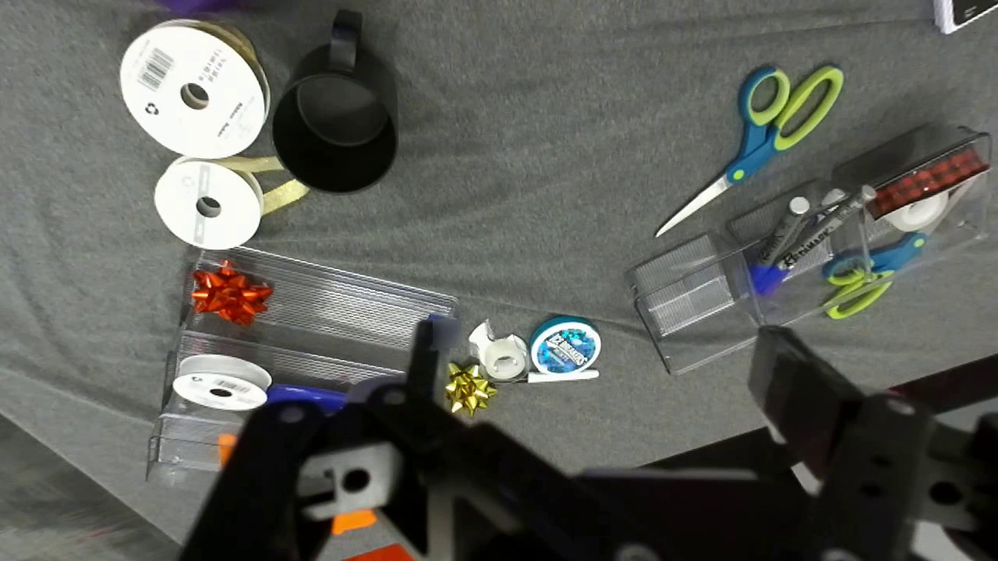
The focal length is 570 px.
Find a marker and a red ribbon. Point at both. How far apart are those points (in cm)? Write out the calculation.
Marker: pixel (819, 234), depth ≈ 53.8 cm
Red ribbon: pixel (231, 293), depth ≈ 52.5 cm
Difference in the image plane ≈ 54.9 cm
Depth difference = 53.8 - 52.5 = 1.3 cm
Straight-line distance = sqrt(difference in the image plane^2 + depth difference^2) = sqrt(54.9^2 + 1.3^2) = 54.9 cm
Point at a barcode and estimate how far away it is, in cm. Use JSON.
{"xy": [157, 68], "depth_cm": 41.8}
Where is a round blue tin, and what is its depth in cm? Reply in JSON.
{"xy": [565, 347], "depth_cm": 61.7}
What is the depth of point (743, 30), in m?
0.473
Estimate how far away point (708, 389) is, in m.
0.718
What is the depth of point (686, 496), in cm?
9.1
